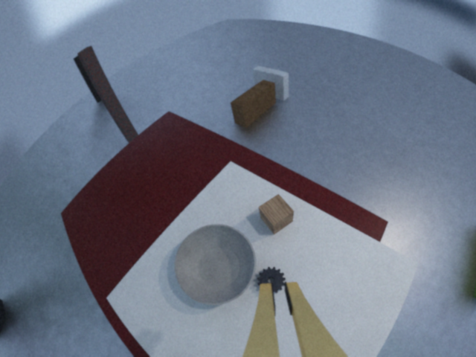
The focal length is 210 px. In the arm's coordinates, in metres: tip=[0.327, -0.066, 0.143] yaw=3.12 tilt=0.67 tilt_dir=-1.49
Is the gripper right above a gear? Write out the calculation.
Gear: at (274, 275)
Going straight down, the gripper lands at: (279, 302)
Offset right in the picture ≈ -0.007 m
Offset up in the picture ≈ 0.047 m
Picture right, in the arm's axes = (cos(yaw), sin(yaw)) = (cos(3.12), sin(3.12)) = (-1.000, 0.022)
Picture up, in the arm's axes = (-sin(yaw), cos(yaw)) = (-0.022, -1.000)
Move = offset right × picture right + offset up × picture up = -0.007 × (-1.000, 0.022) + 0.047 × (-0.022, -1.000) = (0.006, -0.047) m
New position = tip + move = (0.327, -0.066) + (0.006, -0.047) = (0.333, -0.113) m
Distance to move = √(0.006² + (-0.047)²) = 0.047 m
Lined up (within 0.02 m)? 0.047 ≥ 0.02, so no
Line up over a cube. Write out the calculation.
Cube: at (276, 213)
Going straight down, the gripper lands at: (279, 302)
Offset right in the picture ≈ 0.004 m
Offset up in the picture ≈ 0.146 m
Picture right, in the arm's axes = (cos(yaw), sin(yaw)) = (cos(3.12), sin(3.12)) = (-1.000, 0.022)
Picture up, in the arm's axes = (-sin(yaw), cos(yaw)) = (-0.022, -1.000)
Move = offset right × picture right + offset up × picture up = 0.004 × (-1.000, 0.022) + 0.146 × (-0.022, -1.000) = (-0.007, -0.146) m
New position = tip + move = (0.327, -0.066) + (-0.007, -0.146) = (0.320, -0.212) m
Distance to move = √((-0.007)² + (-0.146)²) = 0.146 m
Lined up before the move (within 0.02 m)? 0.146 ≥ 0.02, so no
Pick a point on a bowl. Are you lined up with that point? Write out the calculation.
Bowl: at (215, 264)
Going straight down, the gripper lands at: (279, 302)
Offset right in the picture ≈ -0.111 m
Offset up in the picture ≈ 0.072 m
Picture right, in the arm's axes = (cos(yaw), sin(yaw)) = (cos(3.12), sin(3.12)) = (-1.000, 0.022)
Picture up, in the arm's axes = (-sin(yaw), cos(yaw)) = (-0.022, -1.000)
Move = offset right × picture right + offset up × picture up = -0.111 × (-1.000, 0.022) + 0.072 × (-0.022, -1.000) = (0.109, -0.074) m
New position = tip + move = (0.327, -0.066) + (0.109, -0.074) = (0.436, -0.140) m
Distance to move = √(0.109² + (-0.074)²) = 0.132 m
Lined up (within 0.02 m)? 0.132 ≥ 0.02, so no
